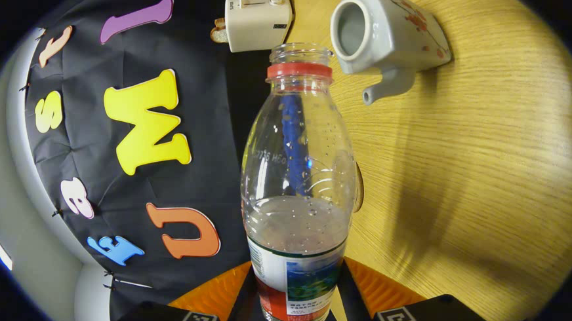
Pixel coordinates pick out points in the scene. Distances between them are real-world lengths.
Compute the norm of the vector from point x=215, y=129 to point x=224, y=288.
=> 0.558 meters or so.
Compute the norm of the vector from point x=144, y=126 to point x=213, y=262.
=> 0.640 meters or so.
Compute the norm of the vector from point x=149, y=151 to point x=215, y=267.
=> 0.582 meters or so.
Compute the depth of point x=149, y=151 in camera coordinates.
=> It's roughly 0.587 meters from the lens.
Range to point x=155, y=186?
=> The depth is 0.630 meters.
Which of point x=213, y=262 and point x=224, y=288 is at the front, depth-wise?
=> It's point x=224, y=288.
